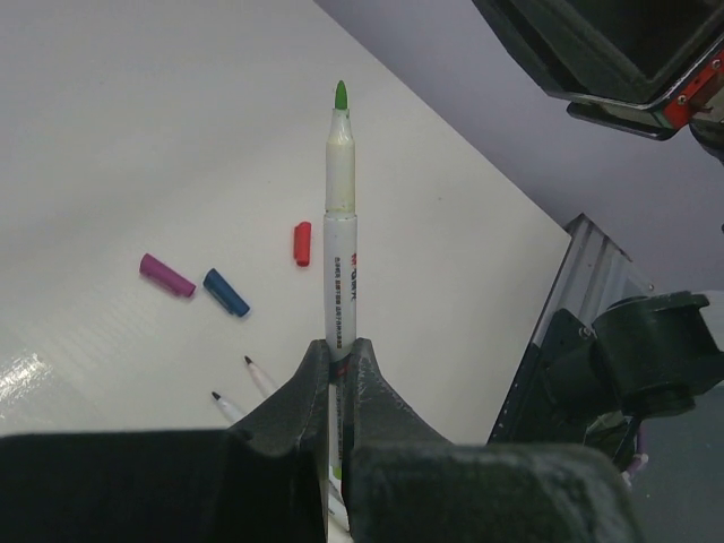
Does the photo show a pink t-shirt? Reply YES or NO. NO
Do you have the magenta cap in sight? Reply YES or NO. YES
